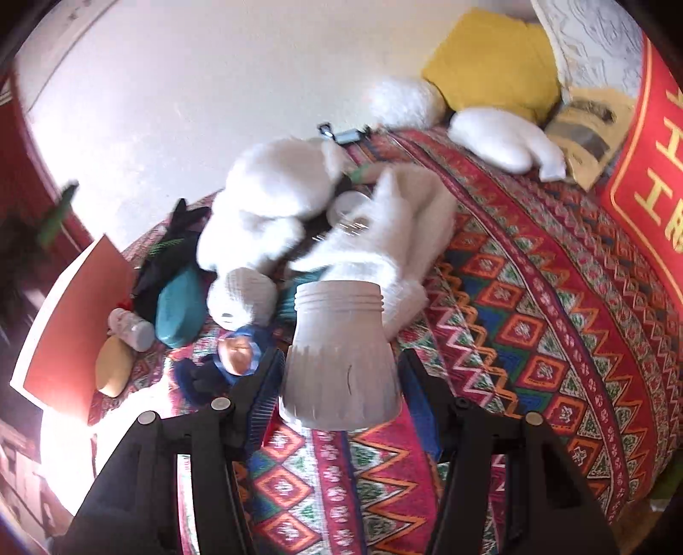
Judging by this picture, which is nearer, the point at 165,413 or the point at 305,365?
the point at 305,365

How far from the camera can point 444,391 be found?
8.0 centimetres

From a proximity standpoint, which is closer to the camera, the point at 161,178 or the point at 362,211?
the point at 362,211

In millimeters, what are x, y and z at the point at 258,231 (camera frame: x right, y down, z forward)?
(-88, -56, 278)

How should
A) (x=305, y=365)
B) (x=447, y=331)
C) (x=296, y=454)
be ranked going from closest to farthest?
(x=305, y=365)
(x=296, y=454)
(x=447, y=331)

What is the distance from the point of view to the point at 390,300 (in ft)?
0.642

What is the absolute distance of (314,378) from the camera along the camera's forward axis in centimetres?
9.2

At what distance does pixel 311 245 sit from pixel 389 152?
1.077 feet

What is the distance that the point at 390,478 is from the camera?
0.126 m

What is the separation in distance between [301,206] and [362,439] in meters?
0.236

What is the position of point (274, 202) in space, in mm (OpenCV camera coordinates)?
(-69, -89, 277)

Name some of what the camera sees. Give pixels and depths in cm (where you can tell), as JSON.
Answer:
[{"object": "lidless white plastic jar", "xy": [342, 359], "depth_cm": 9.3}, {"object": "patterned red bedspread", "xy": [534, 299], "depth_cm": 17.7}, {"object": "red container", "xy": [73, 316]}]

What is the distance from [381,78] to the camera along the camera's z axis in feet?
1.792

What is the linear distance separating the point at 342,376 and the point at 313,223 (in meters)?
0.232

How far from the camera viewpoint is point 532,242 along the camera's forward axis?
0.220 meters

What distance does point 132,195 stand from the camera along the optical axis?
67.1 centimetres

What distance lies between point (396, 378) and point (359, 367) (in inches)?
0.76

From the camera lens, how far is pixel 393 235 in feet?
0.665
